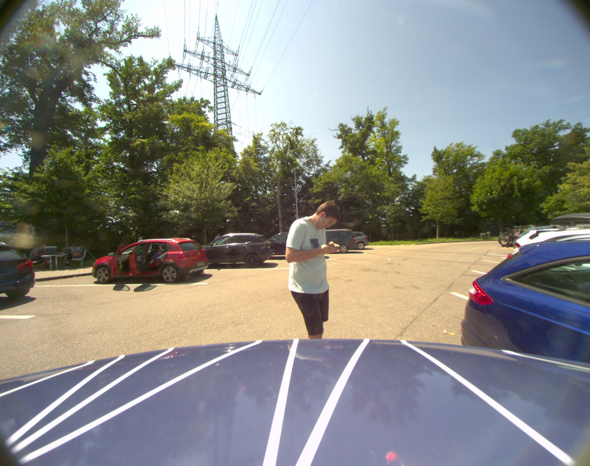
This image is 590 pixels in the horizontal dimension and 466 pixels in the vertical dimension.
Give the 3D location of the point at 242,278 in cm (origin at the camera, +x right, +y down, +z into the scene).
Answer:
(-197, 173, 784)

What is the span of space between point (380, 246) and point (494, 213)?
54.4 feet

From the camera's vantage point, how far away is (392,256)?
13373 mm

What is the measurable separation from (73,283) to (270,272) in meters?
7.37

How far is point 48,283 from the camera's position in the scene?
7937 millimetres

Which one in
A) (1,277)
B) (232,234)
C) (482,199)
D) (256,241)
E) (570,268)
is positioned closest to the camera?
(570,268)

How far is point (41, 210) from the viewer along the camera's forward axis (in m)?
11.3

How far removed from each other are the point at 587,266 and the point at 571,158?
72606 millimetres

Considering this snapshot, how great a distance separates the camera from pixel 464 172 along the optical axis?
3810 cm

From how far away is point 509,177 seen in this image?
24150 mm

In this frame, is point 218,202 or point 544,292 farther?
point 218,202

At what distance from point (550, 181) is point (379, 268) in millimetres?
64320

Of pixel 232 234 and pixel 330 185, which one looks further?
pixel 330 185

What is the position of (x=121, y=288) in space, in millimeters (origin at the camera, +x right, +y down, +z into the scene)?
(-5770, 1857, 6963)

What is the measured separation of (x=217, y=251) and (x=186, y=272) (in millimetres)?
2651

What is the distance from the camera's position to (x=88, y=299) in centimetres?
592

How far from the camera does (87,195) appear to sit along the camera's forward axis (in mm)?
12374

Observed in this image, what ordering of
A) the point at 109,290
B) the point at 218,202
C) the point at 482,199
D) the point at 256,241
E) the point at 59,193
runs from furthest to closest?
the point at 482,199
the point at 218,202
the point at 59,193
the point at 256,241
the point at 109,290

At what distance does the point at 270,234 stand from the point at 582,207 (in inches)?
982

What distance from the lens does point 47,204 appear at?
11.3 metres

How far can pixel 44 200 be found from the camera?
11405 mm

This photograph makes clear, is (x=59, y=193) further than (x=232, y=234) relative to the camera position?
No

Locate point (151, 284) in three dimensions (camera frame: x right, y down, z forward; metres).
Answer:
(-5.16, 1.84, 7.54)
